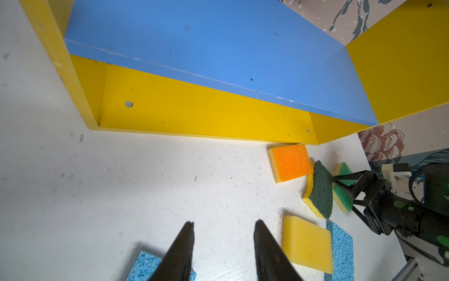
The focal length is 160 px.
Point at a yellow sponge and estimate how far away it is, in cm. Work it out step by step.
Position in the image: (306, 244)
Edges: (302, 265), (314, 224)
Span in the image = √((314 − 302)² + (265 − 224)²) = 43 px
Physical span ≈ 7.5 cm
Depth = focal length × physical span ÷ span in the image = 160 × 7.5 ÷ 43 = 27.9 cm
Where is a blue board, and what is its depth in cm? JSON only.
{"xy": [239, 47], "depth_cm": 18.1}
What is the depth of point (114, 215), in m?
0.19
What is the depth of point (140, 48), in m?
0.12
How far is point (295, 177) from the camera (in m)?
0.34
